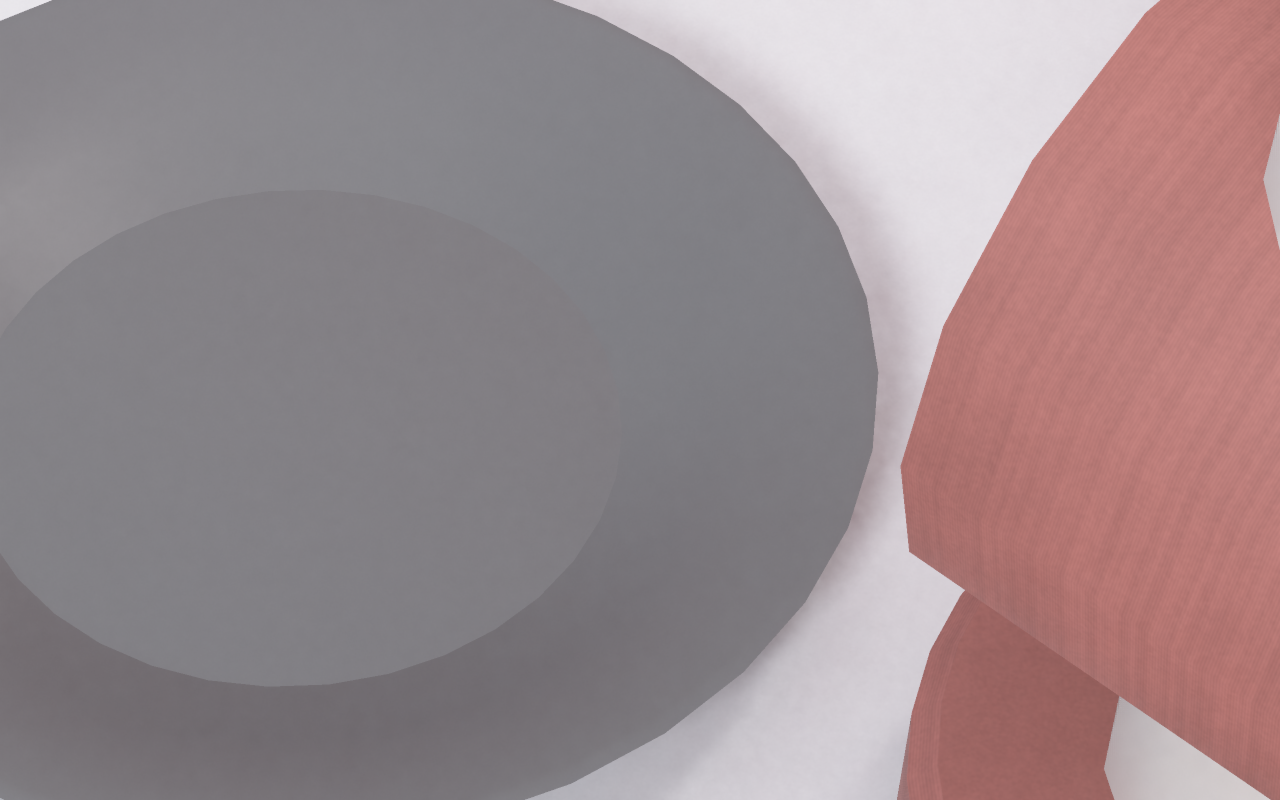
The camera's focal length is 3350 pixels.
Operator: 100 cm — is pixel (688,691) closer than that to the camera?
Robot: Yep
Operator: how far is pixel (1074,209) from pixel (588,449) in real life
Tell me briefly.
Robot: Close to 16.8 cm.
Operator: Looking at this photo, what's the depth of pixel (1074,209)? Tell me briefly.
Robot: 39.4 cm.
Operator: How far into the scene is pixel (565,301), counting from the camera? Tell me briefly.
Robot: Somewhere near 56.9 cm.
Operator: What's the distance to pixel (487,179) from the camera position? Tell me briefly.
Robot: About 58.3 cm.
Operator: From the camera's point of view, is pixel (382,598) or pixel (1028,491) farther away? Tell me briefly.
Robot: Probably pixel (382,598).
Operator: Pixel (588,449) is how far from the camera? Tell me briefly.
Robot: That's 54.8 cm.
